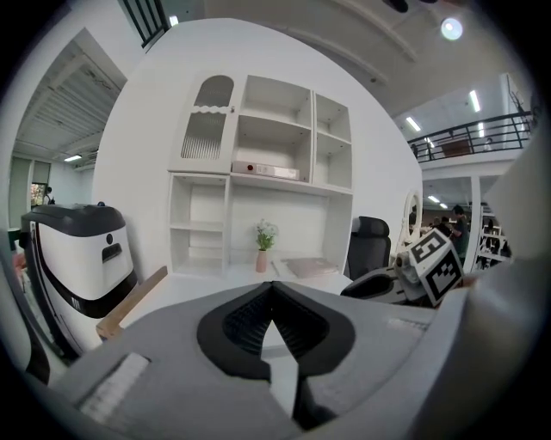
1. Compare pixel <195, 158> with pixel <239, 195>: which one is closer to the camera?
pixel <195, 158>
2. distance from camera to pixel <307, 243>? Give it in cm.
96.0
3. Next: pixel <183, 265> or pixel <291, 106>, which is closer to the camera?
pixel <183, 265>
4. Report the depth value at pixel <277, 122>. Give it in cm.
60.2
